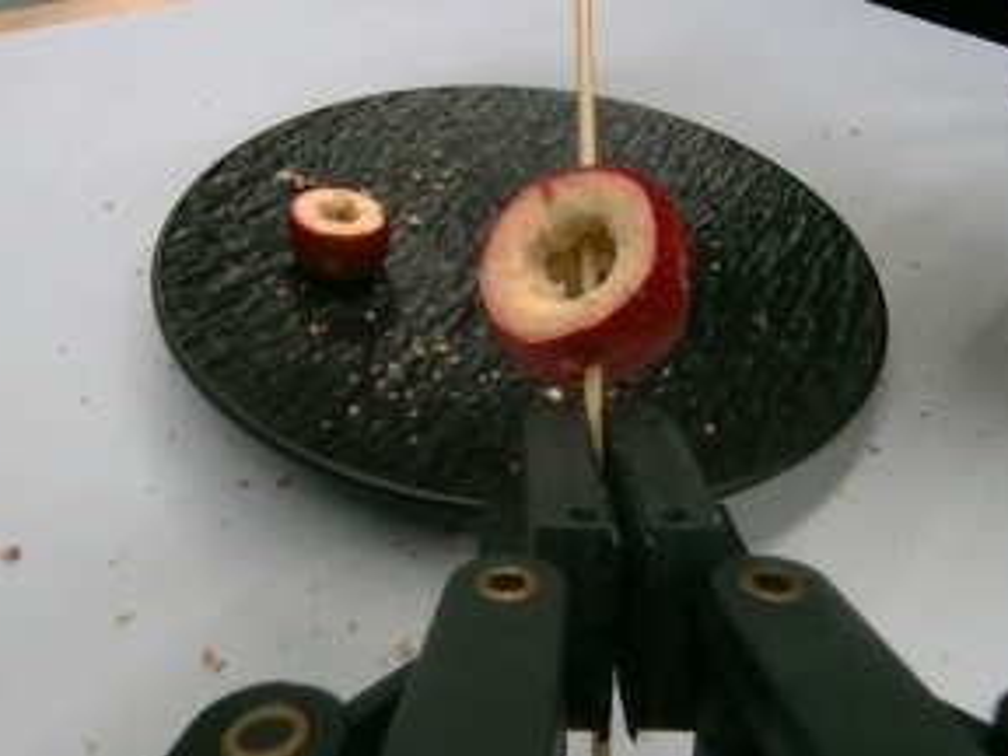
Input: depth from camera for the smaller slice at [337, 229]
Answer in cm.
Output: Depth: 21.1 centimeters.
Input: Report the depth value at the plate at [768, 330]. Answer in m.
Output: 0.217 meters or so.
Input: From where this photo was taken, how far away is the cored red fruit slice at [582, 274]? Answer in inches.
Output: The depth is 3.7 inches.
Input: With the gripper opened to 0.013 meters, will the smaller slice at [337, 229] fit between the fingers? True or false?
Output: false
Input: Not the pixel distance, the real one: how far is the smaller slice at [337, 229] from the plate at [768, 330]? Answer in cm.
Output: Close to 12.5 centimeters.
